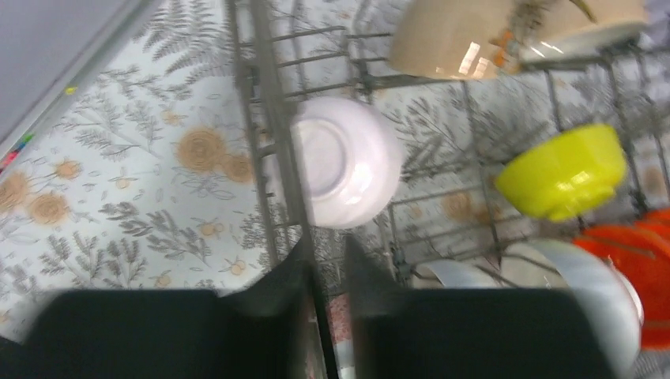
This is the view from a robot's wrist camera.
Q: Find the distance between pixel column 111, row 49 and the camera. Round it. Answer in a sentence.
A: The range from the camera to pixel column 111, row 49 is 13 in.
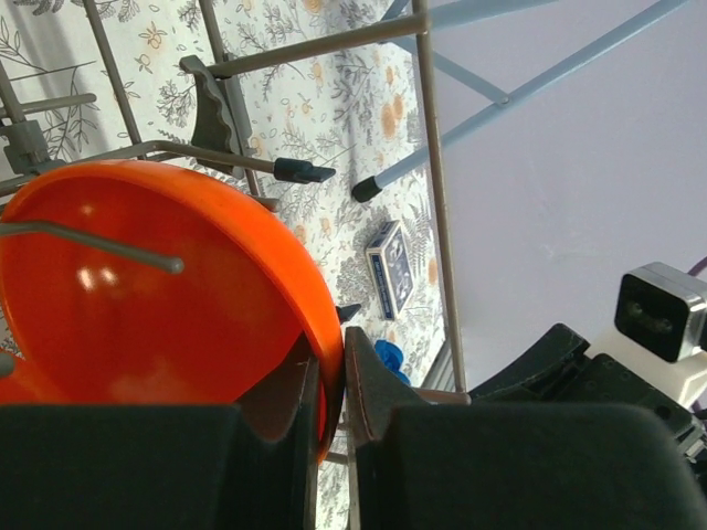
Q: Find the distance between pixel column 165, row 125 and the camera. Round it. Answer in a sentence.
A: The range from the camera to pixel column 165, row 125 is 10 in.
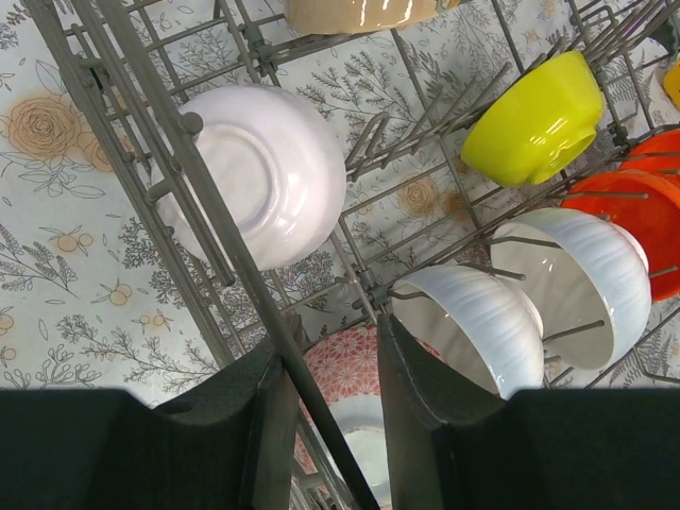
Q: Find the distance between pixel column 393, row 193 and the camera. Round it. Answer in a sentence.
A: The range from the camera to pixel column 393, row 193 is 15 in.
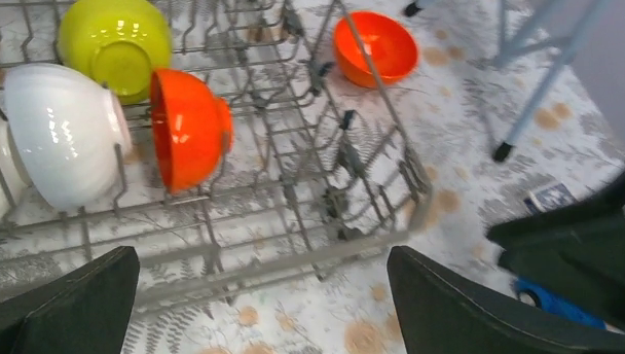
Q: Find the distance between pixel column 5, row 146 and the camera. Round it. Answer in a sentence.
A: The range from the camera to pixel column 5, row 146 is 12 in.
